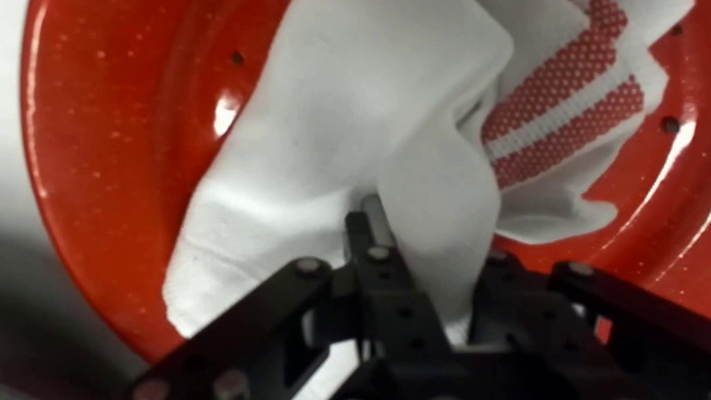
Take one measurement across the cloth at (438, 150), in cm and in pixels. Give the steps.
True span ≈ 13.1 cm
Opposite edges: (260, 80), (610, 219)
Span in pixels = √((610 - 260)² + (219 - 80)²) = 377 px
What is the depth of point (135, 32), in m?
0.134
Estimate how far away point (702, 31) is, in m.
0.159
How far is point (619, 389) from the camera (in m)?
0.077
